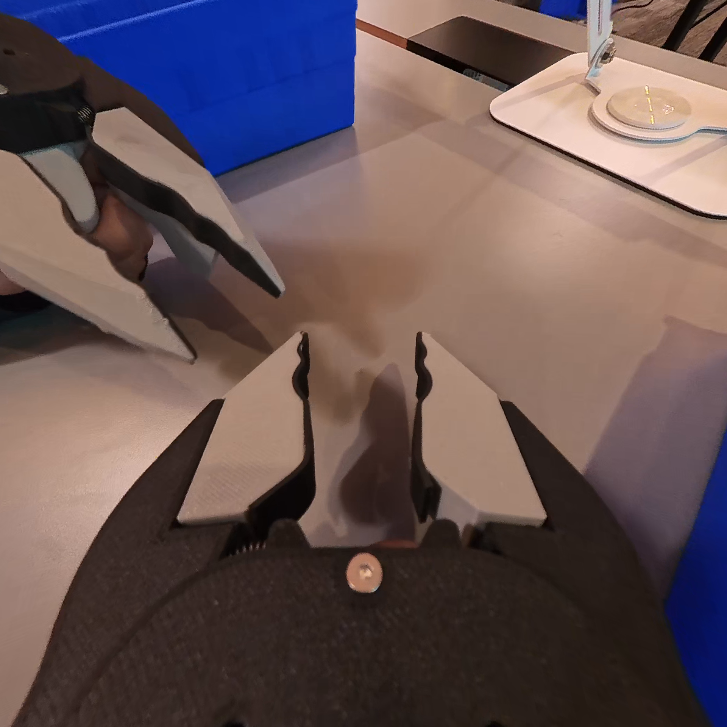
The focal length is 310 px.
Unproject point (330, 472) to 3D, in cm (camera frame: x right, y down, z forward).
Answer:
(-1.7, 5.6, 15.8)

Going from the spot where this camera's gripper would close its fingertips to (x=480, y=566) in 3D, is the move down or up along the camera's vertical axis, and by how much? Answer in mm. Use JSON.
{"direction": "down", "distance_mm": 48}

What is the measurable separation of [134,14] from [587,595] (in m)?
0.531

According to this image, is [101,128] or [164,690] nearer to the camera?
[164,690]

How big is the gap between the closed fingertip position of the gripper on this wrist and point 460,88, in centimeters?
33.8

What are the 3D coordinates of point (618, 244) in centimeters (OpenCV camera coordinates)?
(17.7, -8.2, 21.1)

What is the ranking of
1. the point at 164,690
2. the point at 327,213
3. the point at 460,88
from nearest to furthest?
the point at 164,690, the point at 327,213, the point at 460,88

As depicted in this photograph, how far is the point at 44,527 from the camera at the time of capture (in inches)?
6.09

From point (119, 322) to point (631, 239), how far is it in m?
0.300

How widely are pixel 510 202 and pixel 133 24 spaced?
0.269 m

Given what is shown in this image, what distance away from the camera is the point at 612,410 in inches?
6.36

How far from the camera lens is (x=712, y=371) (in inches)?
6.57

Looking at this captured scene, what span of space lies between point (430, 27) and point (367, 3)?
0.429 ft

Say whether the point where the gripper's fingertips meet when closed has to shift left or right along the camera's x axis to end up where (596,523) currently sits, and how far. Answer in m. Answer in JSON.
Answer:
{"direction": "right", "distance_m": 0.047}

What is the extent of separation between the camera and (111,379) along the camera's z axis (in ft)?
0.628

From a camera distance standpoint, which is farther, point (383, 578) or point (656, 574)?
point (656, 574)

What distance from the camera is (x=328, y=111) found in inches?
11.00

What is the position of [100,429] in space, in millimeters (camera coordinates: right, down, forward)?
(-153, 38, 177)

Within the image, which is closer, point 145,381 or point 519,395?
point 519,395

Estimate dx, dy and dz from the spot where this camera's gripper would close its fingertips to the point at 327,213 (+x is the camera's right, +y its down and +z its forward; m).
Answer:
(-0.029, -0.107, 0.095)

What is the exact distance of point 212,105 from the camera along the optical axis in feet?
0.765

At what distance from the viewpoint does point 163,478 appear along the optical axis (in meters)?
0.069

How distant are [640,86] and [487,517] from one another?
1.425 feet

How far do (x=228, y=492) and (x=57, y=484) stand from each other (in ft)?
0.564

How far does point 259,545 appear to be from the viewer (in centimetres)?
6.7

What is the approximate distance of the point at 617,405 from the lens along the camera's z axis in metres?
0.162

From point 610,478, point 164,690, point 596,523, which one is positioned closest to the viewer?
point 164,690
